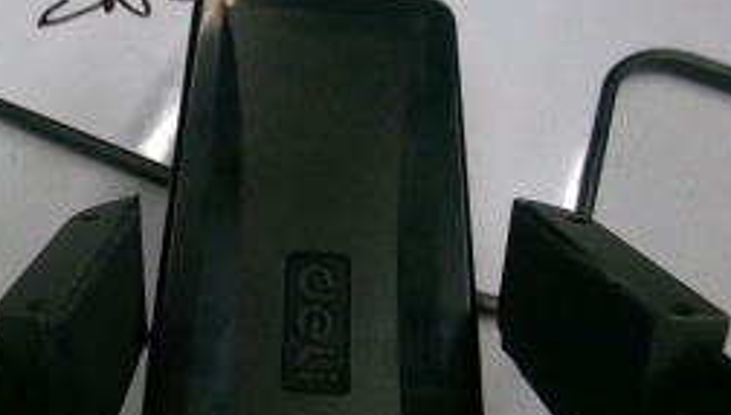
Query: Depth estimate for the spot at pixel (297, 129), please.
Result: 9.6 cm
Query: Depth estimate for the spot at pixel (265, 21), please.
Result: 10.3 cm
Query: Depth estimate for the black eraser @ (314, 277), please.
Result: 8.7 cm
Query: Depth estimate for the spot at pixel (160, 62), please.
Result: 14.5 cm
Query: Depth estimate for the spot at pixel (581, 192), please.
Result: 14.9 cm
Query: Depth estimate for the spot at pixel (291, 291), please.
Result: 8.6 cm
